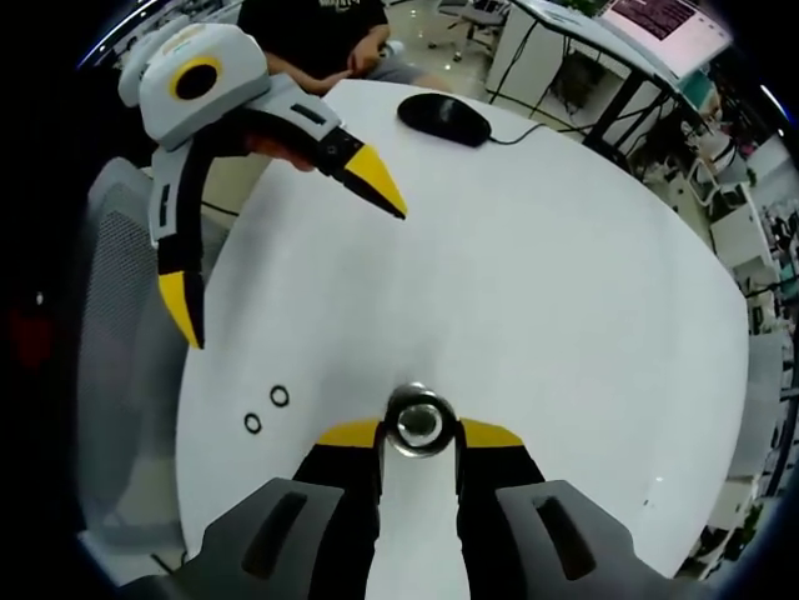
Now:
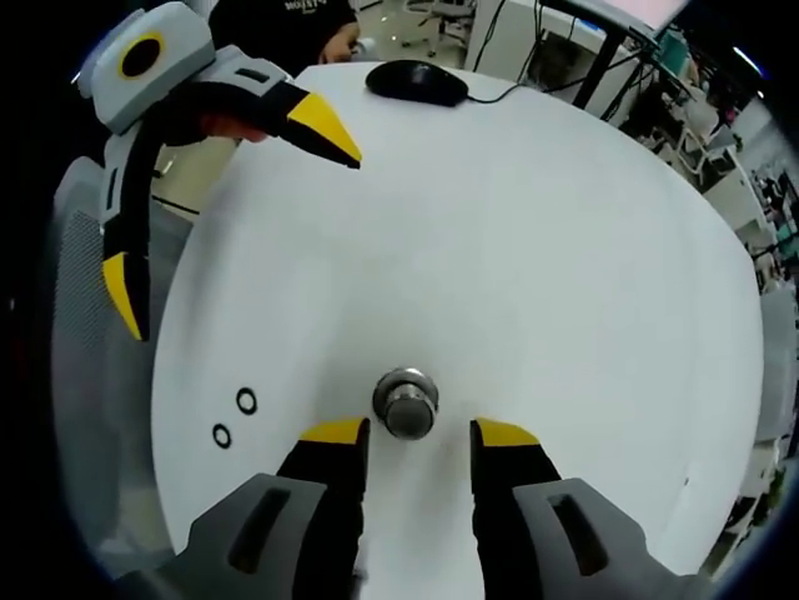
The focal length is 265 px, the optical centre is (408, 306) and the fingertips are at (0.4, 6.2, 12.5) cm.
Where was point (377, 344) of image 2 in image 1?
[393, 358]
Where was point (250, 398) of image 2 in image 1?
[283, 394]
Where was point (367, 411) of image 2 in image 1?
[381, 411]
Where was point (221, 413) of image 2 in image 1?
[254, 404]
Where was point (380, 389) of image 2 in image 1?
[396, 398]
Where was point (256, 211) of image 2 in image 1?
[294, 231]
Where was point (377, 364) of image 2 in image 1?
[391, 372]
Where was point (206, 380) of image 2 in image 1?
[241, 375]
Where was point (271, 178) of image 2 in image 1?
[309, 200]
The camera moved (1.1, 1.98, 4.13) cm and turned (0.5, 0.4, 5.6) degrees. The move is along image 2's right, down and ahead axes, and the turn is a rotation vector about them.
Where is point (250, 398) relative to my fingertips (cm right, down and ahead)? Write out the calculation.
In image 1: (283, 394)
Lens distortion: too large to triangulate
Depth ~ 14.8 cm
Right of the camera ~ -10.6 cm
Down from the camera ~ 6.2 cm
From the fingertips = (right, down, depth) - fingertips = (-10.6, 6.2, 14.8) - (0.4, 6.2, 12.5) = (-11.0, 0.0, 2.3) cm
Between the fingers? no
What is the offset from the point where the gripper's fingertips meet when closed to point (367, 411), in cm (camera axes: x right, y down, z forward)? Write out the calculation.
In image 1: (381, 411)
Lens distortion: too large to triangulate
Depth ~ 14.9 cm
Right of the camera ~ -2.4 cm
Down from the camera ~ 6.3 cm
From the fingertips = (right, down, depth) - fingertips = (-2.4, 6.3, 14.9) - (0.4, 6.2, 12.5) = (-2.8, 0.1, 2.4) cm
Between the fingers? no
